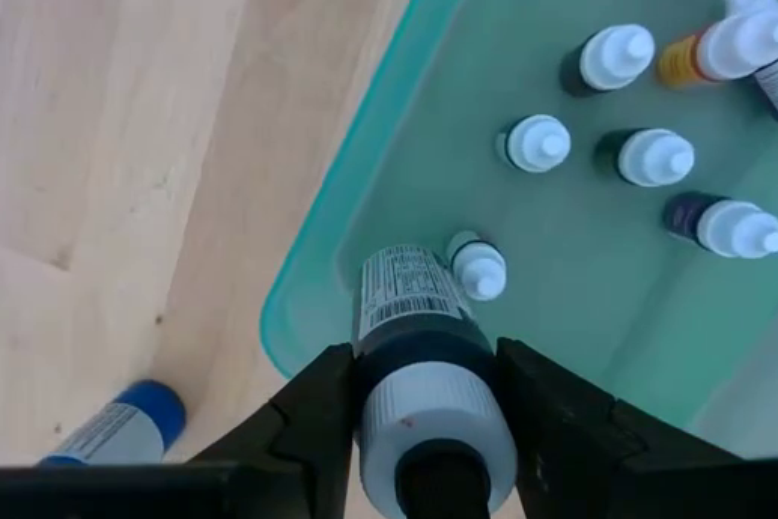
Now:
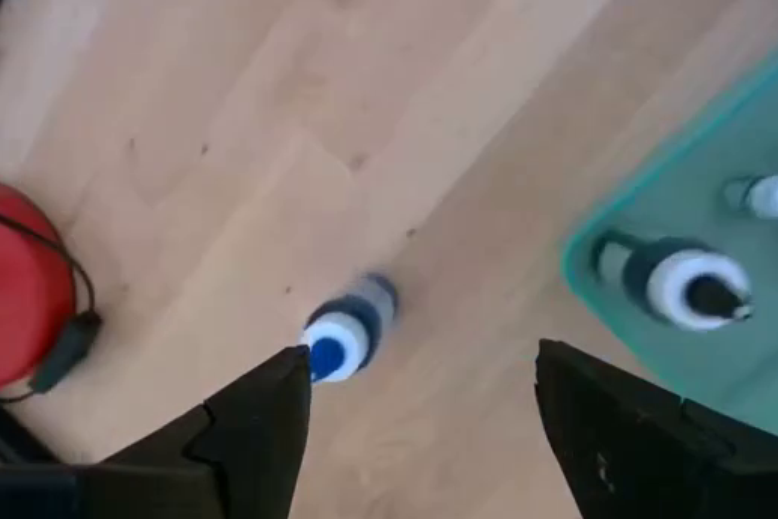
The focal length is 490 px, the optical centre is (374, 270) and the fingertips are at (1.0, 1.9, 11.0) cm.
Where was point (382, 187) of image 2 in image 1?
[102, 277]
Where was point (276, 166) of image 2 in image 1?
out of view
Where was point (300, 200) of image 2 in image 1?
[16, 319]
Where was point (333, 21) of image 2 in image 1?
out of view
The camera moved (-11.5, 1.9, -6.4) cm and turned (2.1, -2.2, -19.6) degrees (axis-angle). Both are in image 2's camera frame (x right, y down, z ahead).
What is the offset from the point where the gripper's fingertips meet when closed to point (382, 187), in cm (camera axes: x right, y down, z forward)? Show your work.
In image 1: (102, 277)
Lens distortion: small
Corrected for the turn = (102, 277) rotated by (-2.1, 2.2, 19.6) degrees = (136, 208)
Shift in x = 136 - 382 = -246 px
Pixels from centre = 136 - 374 = -238 px
Depth = (focal length × move right - pixels from centre × move ahead) / shift = (490 × (-11.5) - (-238) × (-6.4)) / (-246) = (-5635 - 1523.2) / (-246) = -7158.2 / (-246) = 29.1 cm
Right of the camera = (x - centre x) × depth / focal length = (382 - 374) × 29.1 / 490 = 0.5 cm
Down from the camera = (y - centre y) × depth / focal length = (187 - 270) × 29.1 / 490 = -4.9 cm
From the fingertips = (right, down, depth) - fingertips = (0.5, -4.9, 29.1) - (1.0, 1.9, 11.0) = (-0.5, -6.8, 18.1) cm
Between the fingers? no
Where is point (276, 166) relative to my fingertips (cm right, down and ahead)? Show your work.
In image 1: out of view, so can't triangulate
Depth by eye ≈ 29.9 cm
Right of the camera = (x - centre x) × depth / focal length = (276 - 374) × 29.9 / 490 = -6.0 cm
Down from the camera = (y - centre y) × depth / focal length = (166 - 270) × 29.9 / 490 = -6.3 cm
From the fingertips = (right, down, depth) - fingertips = (-6.0, -6.3, 29.9) - (1.0, 1.9, 11.0) = (-7.0, -8.2, 18.9) cm
Between the fingers? no
